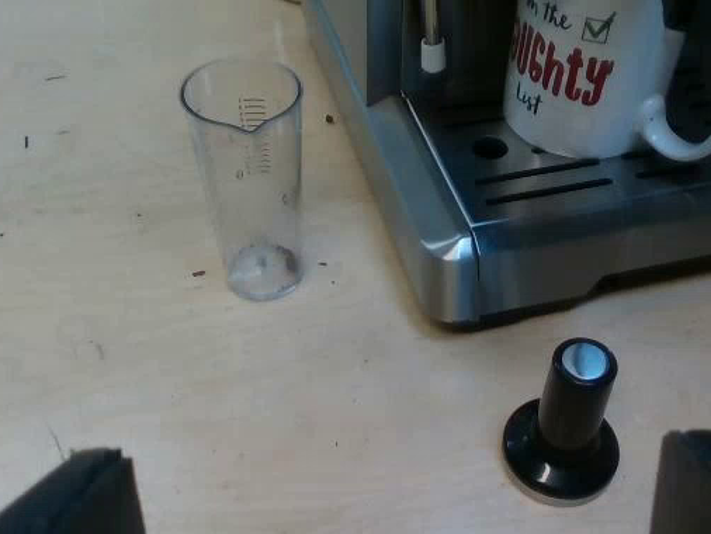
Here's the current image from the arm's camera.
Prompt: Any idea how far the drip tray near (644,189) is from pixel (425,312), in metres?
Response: 0.122

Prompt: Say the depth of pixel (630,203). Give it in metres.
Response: 0.407

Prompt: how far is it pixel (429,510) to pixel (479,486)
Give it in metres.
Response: 0.025

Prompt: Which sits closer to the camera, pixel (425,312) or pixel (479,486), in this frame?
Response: pixel (479,486)

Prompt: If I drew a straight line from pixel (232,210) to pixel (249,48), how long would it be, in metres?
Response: 0.249

